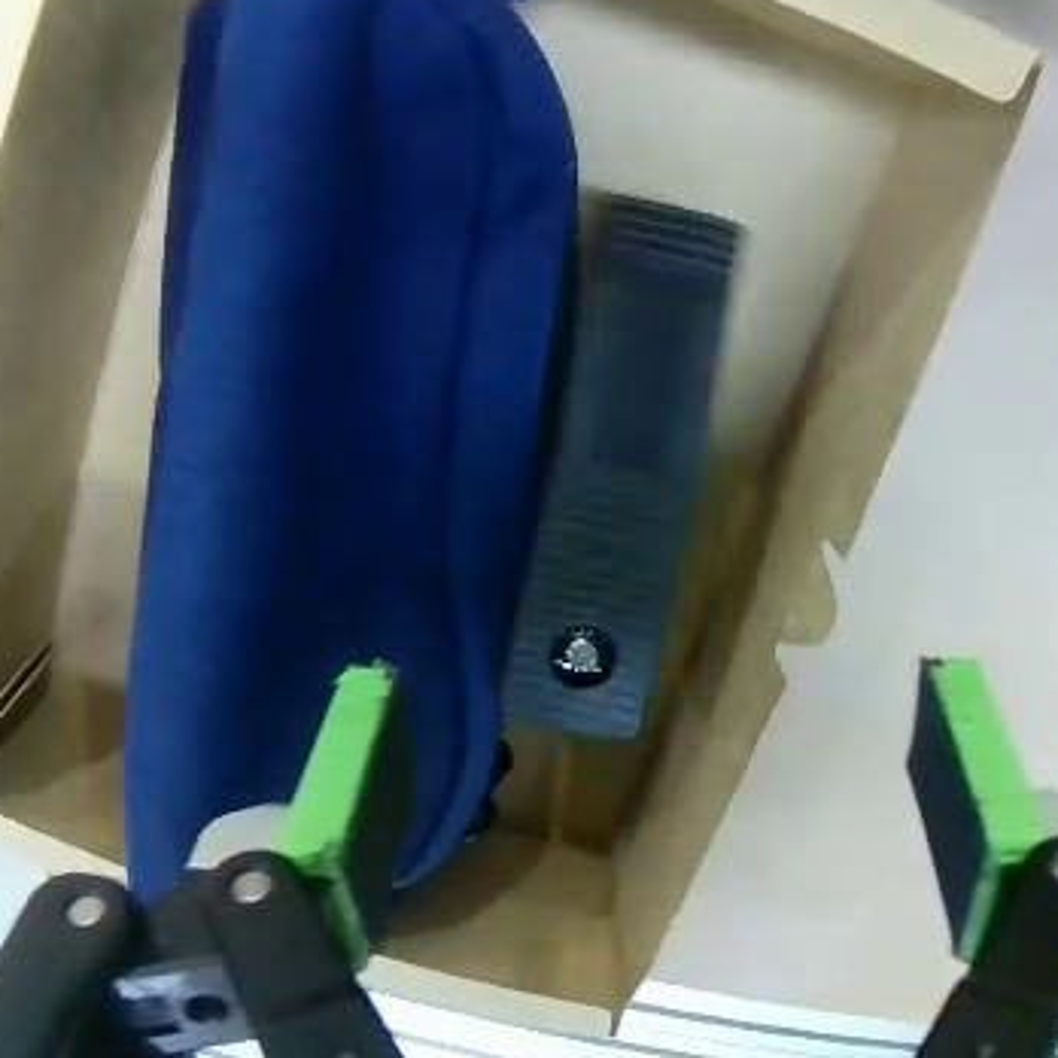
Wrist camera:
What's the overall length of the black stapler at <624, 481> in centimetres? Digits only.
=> 12.9
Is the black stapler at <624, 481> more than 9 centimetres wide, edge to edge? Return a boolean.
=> False
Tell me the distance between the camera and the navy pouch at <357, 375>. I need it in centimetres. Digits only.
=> 22.3
